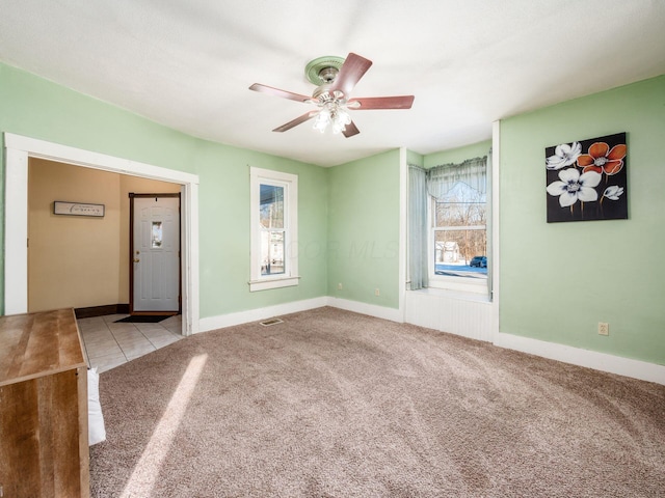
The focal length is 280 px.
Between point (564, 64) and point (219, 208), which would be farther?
point (219, 208)

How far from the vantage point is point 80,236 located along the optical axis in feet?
14.7

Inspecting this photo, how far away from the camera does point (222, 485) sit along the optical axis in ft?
4.59

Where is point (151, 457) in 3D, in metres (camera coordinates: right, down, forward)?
(-1.00, 1.15, 1.58)

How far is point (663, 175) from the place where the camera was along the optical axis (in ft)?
7.84

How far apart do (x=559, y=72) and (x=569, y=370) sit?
2628 mm

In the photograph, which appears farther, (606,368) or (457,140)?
(457,140)

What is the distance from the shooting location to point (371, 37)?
191 centimetres

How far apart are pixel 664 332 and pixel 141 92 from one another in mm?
5027

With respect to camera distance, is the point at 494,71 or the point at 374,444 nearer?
the point at 374,444

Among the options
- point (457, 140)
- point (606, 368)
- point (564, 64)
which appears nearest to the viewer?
point (564, 64)

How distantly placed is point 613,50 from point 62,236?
6688 mm

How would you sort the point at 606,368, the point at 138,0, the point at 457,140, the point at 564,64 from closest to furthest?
the point at 138,0 < the point at 564,64 < the point at 606,368 < the point at 457,140

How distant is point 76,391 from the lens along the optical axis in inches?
47.8

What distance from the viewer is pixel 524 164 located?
313 centimetres

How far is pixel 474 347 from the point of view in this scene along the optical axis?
10.7 feet

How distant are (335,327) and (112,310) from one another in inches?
149

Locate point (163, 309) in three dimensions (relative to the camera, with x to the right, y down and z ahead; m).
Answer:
(-2.85, 1.03, 4.80)

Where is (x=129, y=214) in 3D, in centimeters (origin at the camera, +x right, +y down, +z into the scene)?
(-345, -59, 484)

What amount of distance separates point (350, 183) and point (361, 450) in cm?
411

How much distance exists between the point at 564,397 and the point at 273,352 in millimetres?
2606

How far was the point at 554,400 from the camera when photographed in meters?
2.15

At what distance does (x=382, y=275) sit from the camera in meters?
4.54
